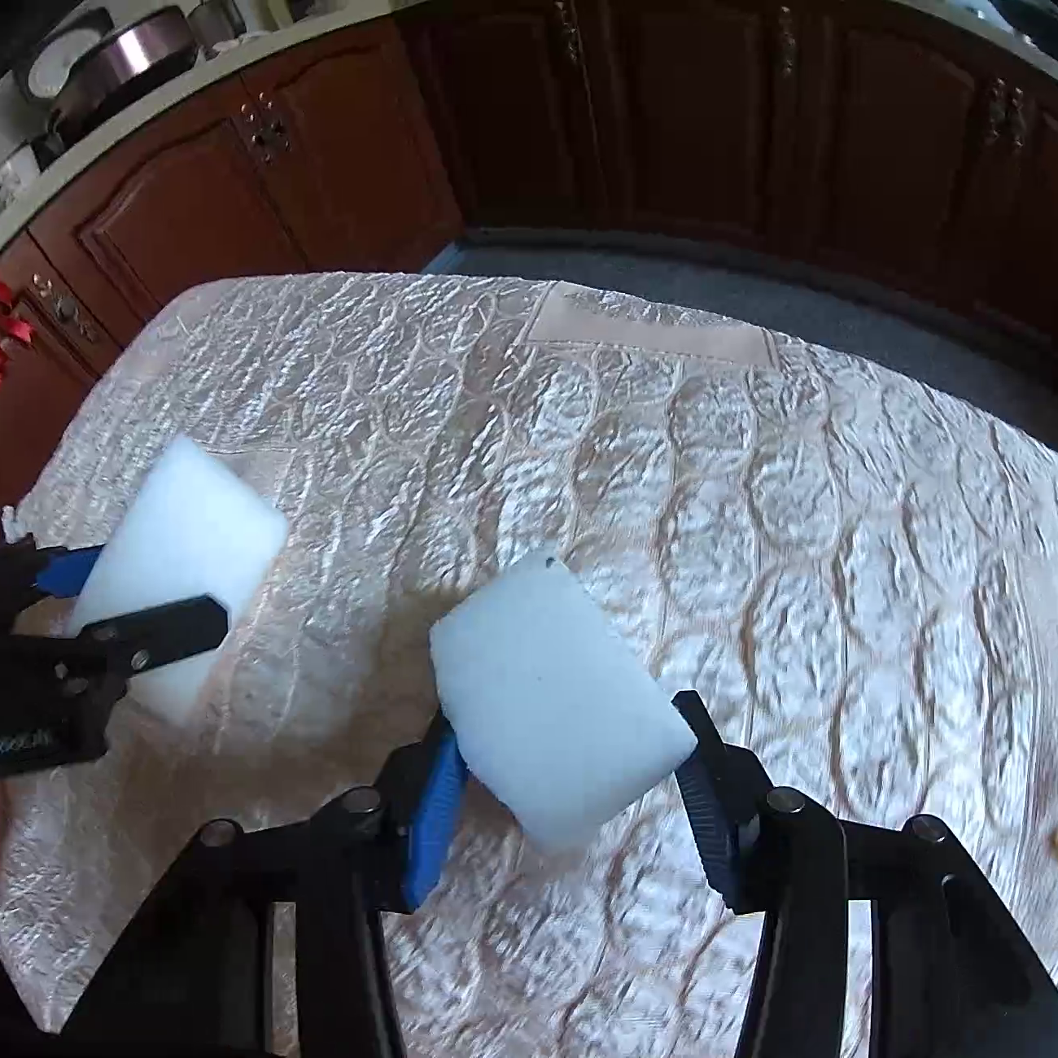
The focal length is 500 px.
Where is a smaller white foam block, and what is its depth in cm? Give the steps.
Position in the image: (559, 718)
Opposite edges: (468, 766), (626, 644)
Apparent size = sqrt((626 - 468)^2 + (766 - 644)^2) = 200 px
True size: about 4.1 cm
Distance = focal length * true size / apparent size = 500 * 4.1 / 200 = 10.2 cm
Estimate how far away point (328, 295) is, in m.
0.236
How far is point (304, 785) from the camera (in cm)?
13.0
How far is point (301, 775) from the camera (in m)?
0.131
